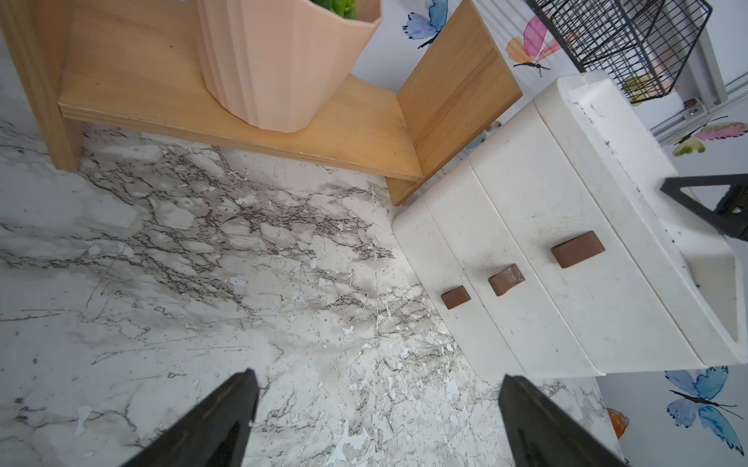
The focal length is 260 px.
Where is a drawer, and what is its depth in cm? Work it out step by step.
Location: (538, 336)
Edges: (481, 301), (532, 268)
Apparent size = sqrt((532 - 481)^2 + (301 - 268)^2) = 61 px
Actual size: about 7.0 cm
Depth = focal length * actual size / apparent size = 260 * 7.0 / 61 = 29.8 cm
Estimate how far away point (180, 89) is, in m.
0.219
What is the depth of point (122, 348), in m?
0.193
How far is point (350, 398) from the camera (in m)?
0.272
